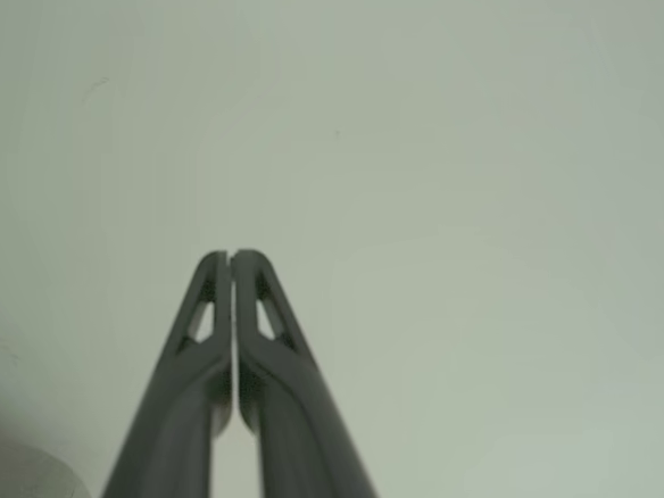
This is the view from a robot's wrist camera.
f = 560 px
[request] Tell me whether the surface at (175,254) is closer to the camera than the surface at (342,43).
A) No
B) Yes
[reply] A
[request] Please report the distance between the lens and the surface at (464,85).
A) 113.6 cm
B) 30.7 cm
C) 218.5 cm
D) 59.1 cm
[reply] D
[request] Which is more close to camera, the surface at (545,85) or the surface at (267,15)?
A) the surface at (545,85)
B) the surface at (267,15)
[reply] B
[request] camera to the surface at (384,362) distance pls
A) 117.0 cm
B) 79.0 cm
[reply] B
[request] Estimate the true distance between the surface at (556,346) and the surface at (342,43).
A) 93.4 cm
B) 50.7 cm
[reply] B
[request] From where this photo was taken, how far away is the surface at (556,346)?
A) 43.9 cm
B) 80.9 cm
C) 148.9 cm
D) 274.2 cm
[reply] B
